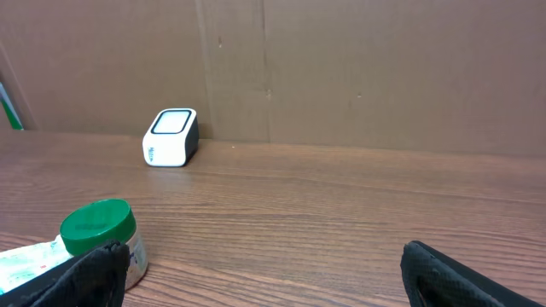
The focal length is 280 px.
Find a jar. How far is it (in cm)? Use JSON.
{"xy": [101, 222], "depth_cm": 27.8}
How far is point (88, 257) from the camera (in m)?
0.076
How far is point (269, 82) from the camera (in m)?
0.603
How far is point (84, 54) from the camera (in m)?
0.704
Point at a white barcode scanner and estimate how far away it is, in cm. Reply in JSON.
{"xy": [171, 137], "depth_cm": 54.9}
